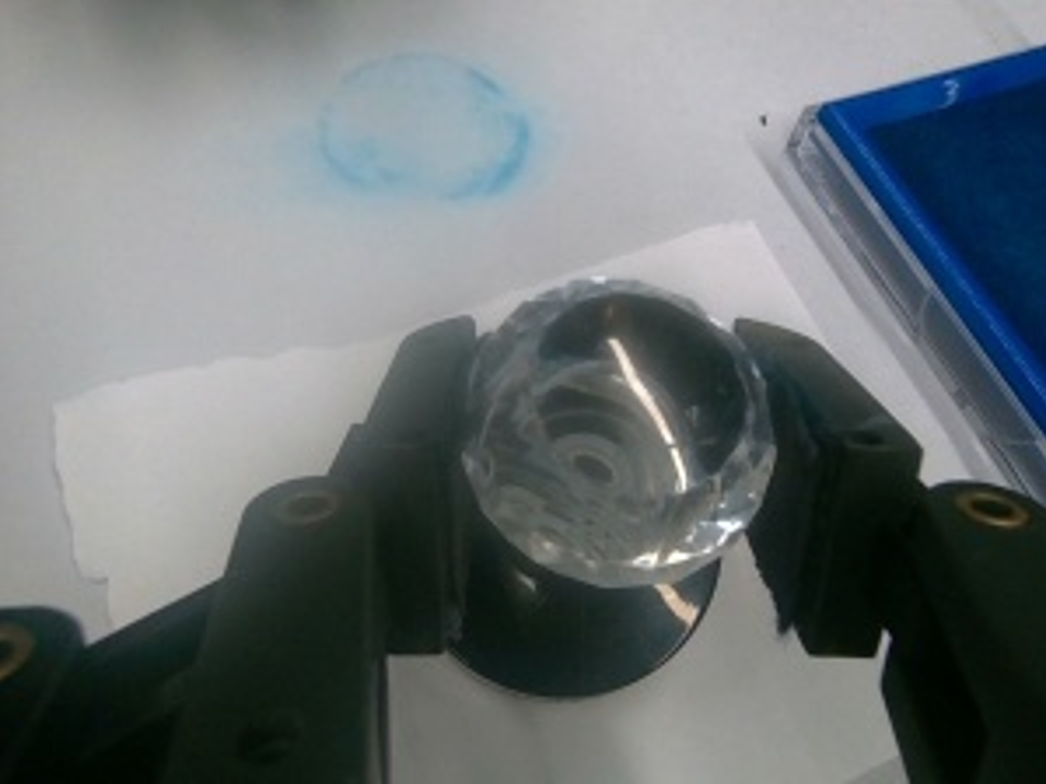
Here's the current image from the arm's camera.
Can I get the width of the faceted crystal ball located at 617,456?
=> 35 mm
